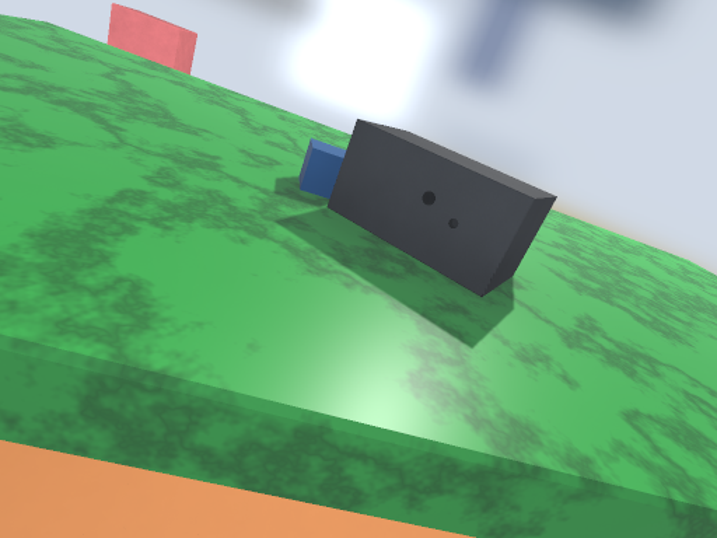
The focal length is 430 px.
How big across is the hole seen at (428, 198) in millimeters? 7
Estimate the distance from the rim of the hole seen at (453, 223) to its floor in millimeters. 5
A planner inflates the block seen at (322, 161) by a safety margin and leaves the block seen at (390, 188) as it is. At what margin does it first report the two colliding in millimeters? 6
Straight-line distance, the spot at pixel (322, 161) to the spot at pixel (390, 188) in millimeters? 53
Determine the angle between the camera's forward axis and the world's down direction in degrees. 68
